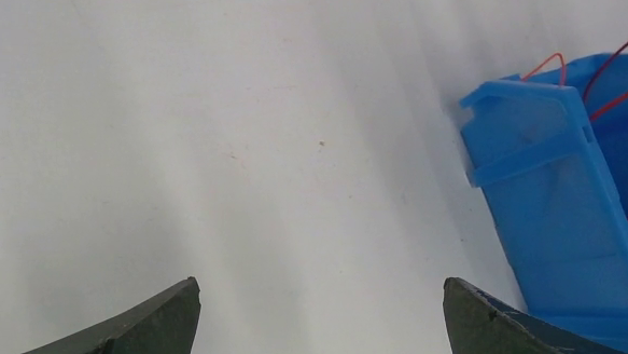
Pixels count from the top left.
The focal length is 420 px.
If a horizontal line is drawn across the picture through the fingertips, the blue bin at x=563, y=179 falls above it.
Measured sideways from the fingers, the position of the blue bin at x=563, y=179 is 17.2 centimetres right.
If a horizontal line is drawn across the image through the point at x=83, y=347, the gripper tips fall above it.
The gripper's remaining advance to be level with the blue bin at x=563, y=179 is 13.9 centimetres.
